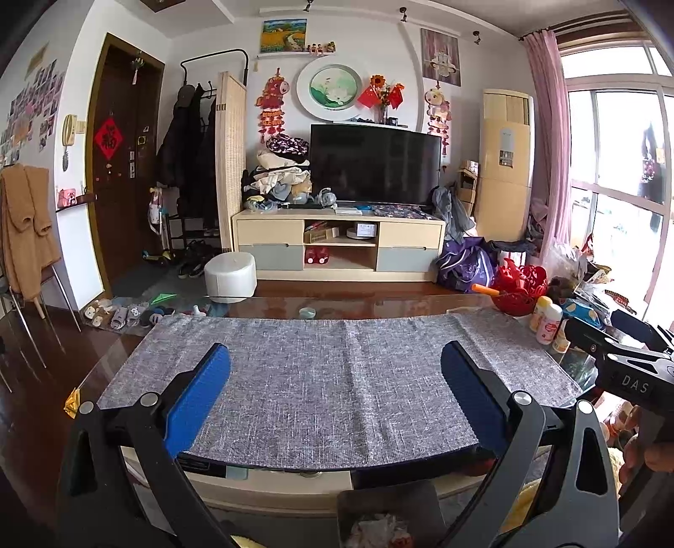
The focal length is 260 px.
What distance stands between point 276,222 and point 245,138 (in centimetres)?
91.1

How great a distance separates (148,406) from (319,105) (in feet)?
7.468

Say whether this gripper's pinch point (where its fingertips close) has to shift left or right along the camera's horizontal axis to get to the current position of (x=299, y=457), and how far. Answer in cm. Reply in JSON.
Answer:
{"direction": "left", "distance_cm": 5.5}

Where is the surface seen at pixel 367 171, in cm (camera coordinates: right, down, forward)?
(23.2, -79.4, 195.1)

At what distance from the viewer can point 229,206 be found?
158.8 cm

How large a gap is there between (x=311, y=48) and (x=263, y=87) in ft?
1.794

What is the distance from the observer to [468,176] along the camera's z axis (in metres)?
1.831

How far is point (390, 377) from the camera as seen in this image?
0.470 m

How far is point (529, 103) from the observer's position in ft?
4.292

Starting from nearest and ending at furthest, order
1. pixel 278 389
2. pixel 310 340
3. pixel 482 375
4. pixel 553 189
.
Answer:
pixel 482 375, pixel 278 389, pixel 310 340, pixel 553 189

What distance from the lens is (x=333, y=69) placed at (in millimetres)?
1725

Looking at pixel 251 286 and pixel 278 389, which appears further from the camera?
pixel 251 286

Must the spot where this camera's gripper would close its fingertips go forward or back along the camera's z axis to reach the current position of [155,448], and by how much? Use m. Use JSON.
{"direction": "back", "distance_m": 0.083}

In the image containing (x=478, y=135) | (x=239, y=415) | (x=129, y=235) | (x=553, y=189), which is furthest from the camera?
(x=478, y=135)

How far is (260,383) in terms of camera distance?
17.18 inches

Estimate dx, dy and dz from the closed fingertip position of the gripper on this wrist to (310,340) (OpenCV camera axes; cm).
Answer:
(-6.1, 12.2, 44.1)

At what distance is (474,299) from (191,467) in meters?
0.889

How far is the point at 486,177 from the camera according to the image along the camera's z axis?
70.07 inches

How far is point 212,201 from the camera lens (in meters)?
1.825

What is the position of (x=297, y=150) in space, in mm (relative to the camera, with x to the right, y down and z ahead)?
(-305, -912, 1801)

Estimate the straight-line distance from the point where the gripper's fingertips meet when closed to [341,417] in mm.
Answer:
318

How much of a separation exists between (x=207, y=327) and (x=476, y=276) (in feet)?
5.529

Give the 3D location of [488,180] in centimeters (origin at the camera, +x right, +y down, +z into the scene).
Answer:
(123.6, -74.7, 177.5)

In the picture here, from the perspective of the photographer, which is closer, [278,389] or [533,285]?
[278,389]

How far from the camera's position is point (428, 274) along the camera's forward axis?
72.65 inches

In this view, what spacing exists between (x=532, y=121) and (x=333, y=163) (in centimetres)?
170.3
